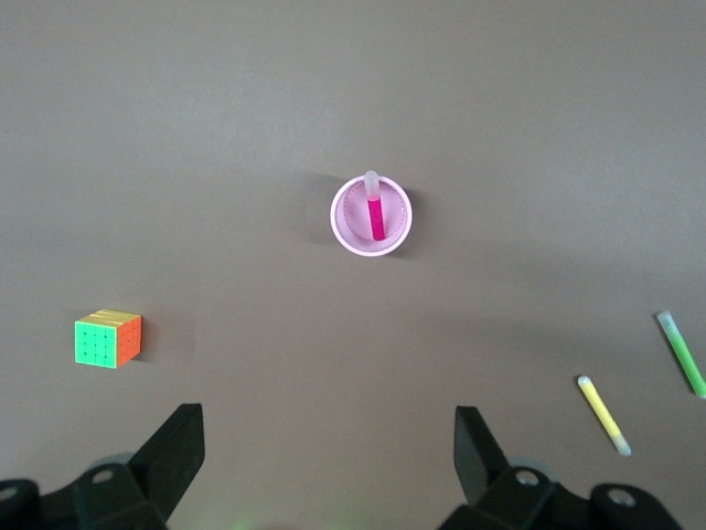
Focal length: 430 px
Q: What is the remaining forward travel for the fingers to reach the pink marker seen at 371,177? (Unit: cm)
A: 30.3 cm
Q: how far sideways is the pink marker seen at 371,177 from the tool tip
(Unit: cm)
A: right 2.6 cm
